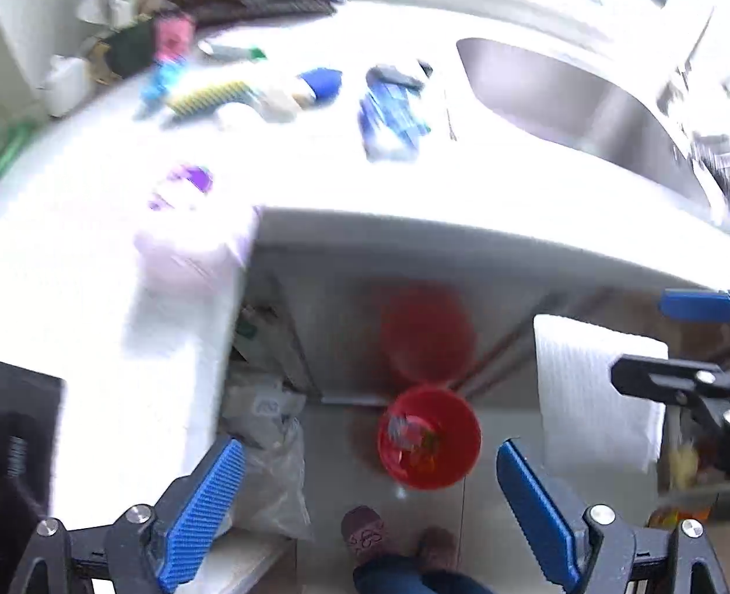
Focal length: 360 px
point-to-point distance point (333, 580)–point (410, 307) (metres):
0.727
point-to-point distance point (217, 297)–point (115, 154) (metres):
0.238
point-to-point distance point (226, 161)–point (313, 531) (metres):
0.795
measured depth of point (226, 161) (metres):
0.261
